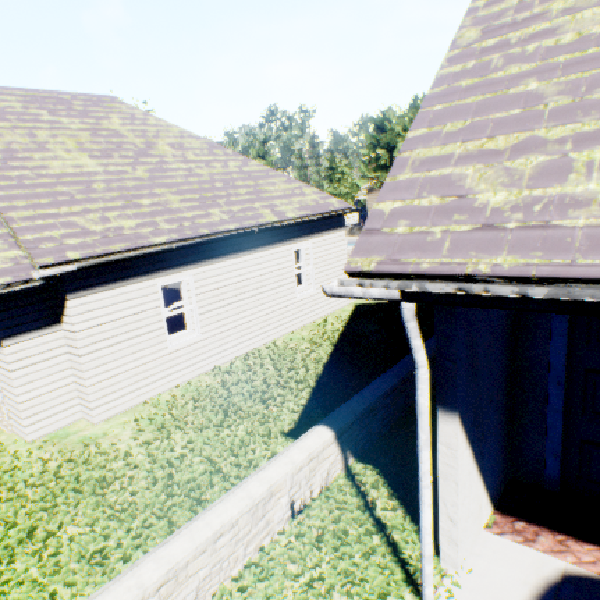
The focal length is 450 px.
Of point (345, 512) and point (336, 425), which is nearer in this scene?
point (345, 512)

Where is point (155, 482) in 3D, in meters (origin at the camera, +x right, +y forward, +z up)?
(-2.28, 6.68, -2.85)

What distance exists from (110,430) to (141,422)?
613 millimetres

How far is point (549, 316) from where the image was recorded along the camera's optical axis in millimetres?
5776

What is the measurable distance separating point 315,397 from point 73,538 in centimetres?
510

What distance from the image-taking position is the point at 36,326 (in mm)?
8164

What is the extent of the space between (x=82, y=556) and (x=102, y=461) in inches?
88.3

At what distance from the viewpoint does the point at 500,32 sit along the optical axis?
205 inches

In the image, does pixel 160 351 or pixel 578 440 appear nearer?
pixel 578 440

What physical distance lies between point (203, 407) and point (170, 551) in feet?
15.8

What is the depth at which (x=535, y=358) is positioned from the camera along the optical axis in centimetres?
598

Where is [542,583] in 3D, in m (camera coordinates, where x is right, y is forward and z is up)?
(2.43, 4.86, -2.91)

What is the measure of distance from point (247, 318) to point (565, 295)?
9667mm

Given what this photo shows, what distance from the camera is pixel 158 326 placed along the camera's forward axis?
9.86 m

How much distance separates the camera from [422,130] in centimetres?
476

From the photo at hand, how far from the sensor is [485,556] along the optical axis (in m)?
5.22

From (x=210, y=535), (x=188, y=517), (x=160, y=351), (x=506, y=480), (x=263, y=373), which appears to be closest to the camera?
(x=210, y=535)

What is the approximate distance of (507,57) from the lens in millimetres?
4851

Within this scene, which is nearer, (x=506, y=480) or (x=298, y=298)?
(x=506, y=480)

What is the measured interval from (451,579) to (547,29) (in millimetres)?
5712

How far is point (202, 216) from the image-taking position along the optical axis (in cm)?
1100

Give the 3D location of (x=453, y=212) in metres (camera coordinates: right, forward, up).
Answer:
(1.23, 3.85, 0.72)

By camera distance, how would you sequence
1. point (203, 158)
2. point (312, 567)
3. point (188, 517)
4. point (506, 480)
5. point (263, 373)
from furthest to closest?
point (203, 158), point (263, 373), point (506, 480), point (188, 517), point (312, 567)
